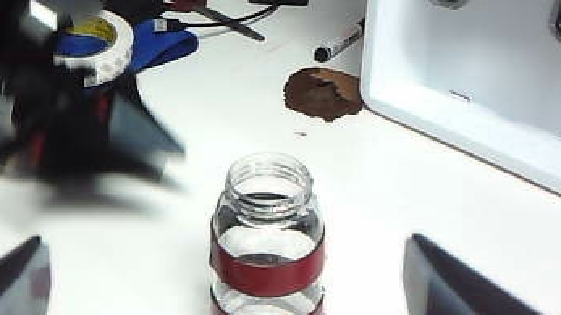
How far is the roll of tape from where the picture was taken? 72.4 centimetres.
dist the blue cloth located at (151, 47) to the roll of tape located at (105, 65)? 7.1 centimetres.
